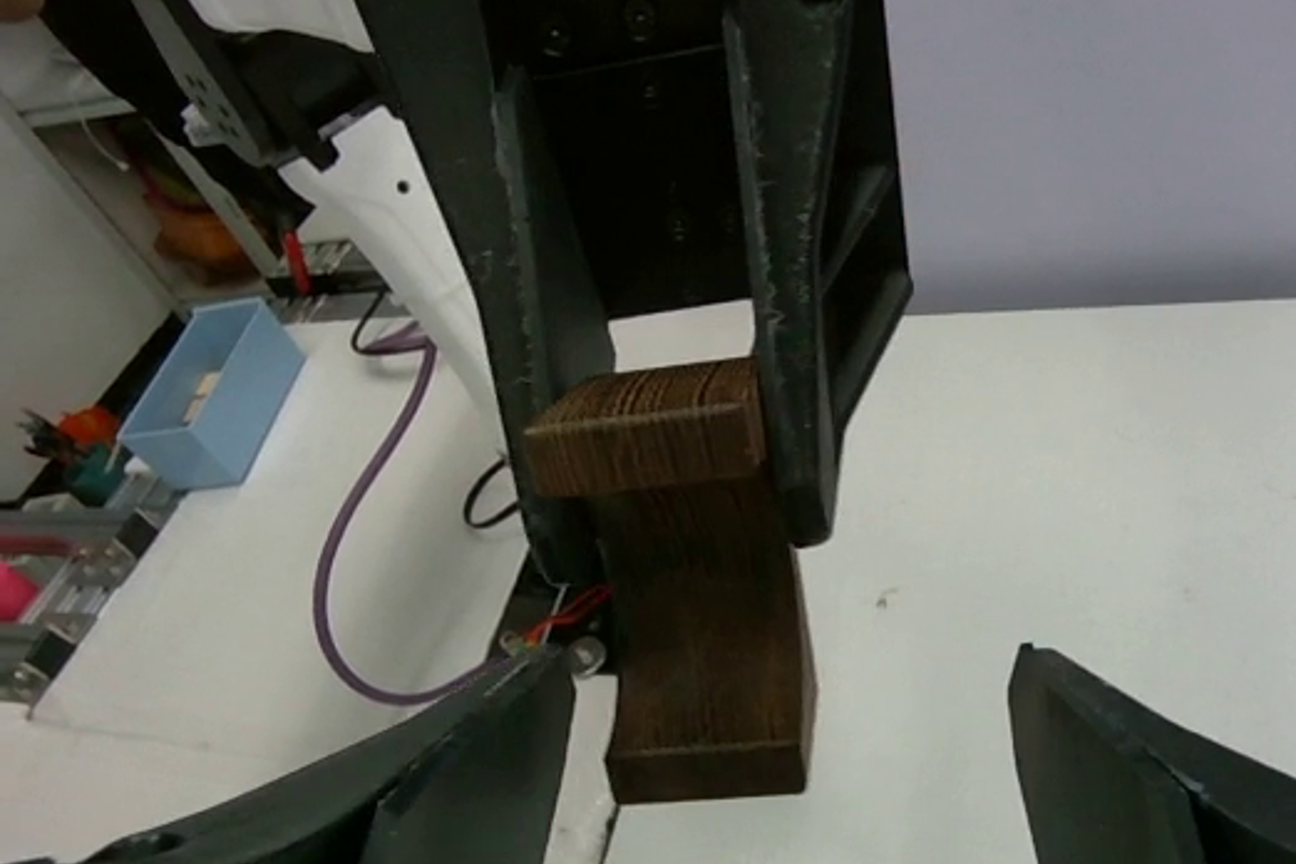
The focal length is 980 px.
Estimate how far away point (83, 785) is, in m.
0.693
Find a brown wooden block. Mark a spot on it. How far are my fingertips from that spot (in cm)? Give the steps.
Where the fingertips would meet: pixel (786, 666), depth: about 14.9 cm
Brown wooden block: pixel (664, 448), depth: about 12.7 cm
Ahead = object depth - fingertip depth = 12.7 - 14.9 = -2.2 cm
Right of the fingertips: about -1.6 cm
Down from the fingertips: about -3.1 cm
Total distance = sqrt(ahead^2 + right^2 + down^2) = sqrt((-2.2)^2 + (-1.6)^2 + (-3.1)^2) = 4.1 cm
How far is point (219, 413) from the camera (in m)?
0.872
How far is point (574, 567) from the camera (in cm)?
14.2
